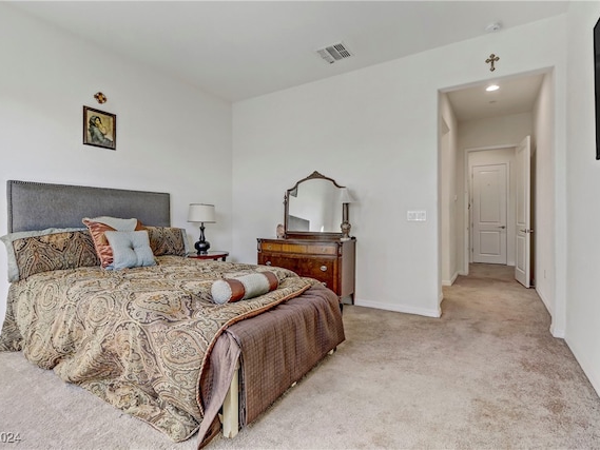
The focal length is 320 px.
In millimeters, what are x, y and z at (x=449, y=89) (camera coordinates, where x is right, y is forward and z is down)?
(1608, 3468, -1460)

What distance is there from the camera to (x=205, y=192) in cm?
455

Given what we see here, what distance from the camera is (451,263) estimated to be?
514 centimetres

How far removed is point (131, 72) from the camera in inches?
143

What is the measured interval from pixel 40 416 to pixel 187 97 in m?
3.76

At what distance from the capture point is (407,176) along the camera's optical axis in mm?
3661

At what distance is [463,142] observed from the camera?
5.96m

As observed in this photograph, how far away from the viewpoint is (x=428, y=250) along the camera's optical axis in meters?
3.53

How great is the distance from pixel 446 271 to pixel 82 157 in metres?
4.99

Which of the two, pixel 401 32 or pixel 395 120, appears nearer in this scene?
pixel 401 32

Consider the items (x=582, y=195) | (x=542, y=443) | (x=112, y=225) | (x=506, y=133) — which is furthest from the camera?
(x=506, y=133)

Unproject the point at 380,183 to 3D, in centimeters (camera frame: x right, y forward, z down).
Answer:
(95, 384, -49)

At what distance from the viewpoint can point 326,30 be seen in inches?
122

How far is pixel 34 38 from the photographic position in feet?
9.36

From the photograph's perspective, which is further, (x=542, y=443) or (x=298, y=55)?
(x=298, y=55)

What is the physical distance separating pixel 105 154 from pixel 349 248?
9.41 ft

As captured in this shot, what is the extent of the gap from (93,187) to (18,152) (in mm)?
643

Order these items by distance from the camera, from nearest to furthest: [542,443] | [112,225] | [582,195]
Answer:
[542,443] → [582,195] → [112,225]

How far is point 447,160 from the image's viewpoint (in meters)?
5.02

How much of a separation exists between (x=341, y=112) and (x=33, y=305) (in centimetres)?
362

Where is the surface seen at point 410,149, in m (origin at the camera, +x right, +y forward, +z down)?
(1.25, 3.63, -0.85)

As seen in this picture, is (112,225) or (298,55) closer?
(112,225)

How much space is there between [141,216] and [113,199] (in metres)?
0.36
